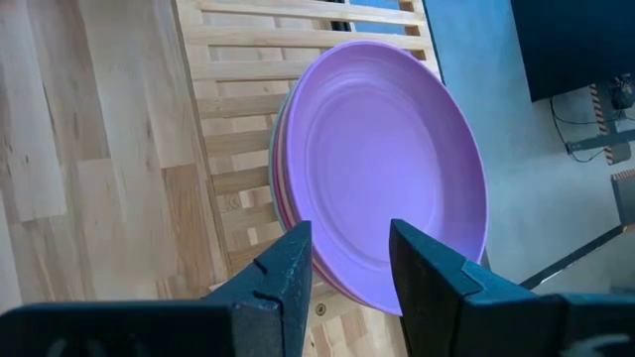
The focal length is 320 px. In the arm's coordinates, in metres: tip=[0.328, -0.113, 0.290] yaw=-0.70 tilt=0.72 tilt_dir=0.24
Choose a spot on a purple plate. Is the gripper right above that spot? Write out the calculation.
Purple plate: pixel (384, 165)
Spot straight below the gripper: (250, 239)
Gap right in the picture ≈ 0.092 m
Gap up in the picture ≈ 0.057 m
Picture right, in the arm's axes = (cos(yaw), sin(yaw)) = (cos(-0.70), sin(-0.70)) = (0.765, -0.644)
Picture up, in the arm's axes = (-sin(yaw), cos(yaw)) = (0.644, 0.765)
Move = gap right · picture right + gap up · picture up = 0.092 · (0.765, -0.644) + 0.057 · (0.644, 0.765) = (0.107, -0.016) m
Goal = tip + move = (0.328, -0.113) + (0.107, -0.016) = (0.435, -0.129) m
Distance to move = √(0.107² + (-0.016)²) = 0.108 m
Lined up (within 0.02 m)? 0.108 ≥ 0.02, so no
